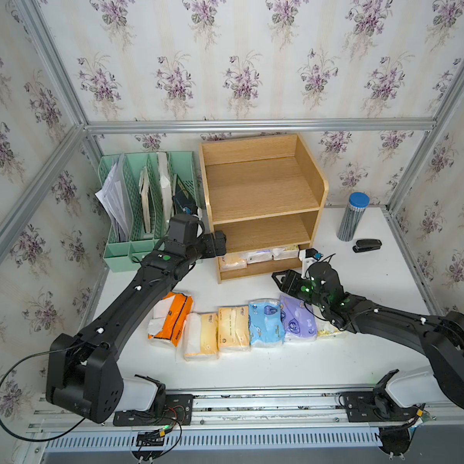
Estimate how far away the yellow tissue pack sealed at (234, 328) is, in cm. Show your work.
True size ~ 9.9 cm
Endpoints: (218, 328), (251, 328)
Size in pixels = 251 - 218 = 33 px
Focal length ~ 280 px
Distance from the camera = focal length * true size / size in pixels = 280 * 9.9 / 33 = 84.0 cm
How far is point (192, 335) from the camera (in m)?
0.83
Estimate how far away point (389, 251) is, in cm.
108.8
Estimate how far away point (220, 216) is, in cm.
76.7
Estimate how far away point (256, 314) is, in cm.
87.3
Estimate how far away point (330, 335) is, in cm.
83.8
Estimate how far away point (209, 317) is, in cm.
86.6
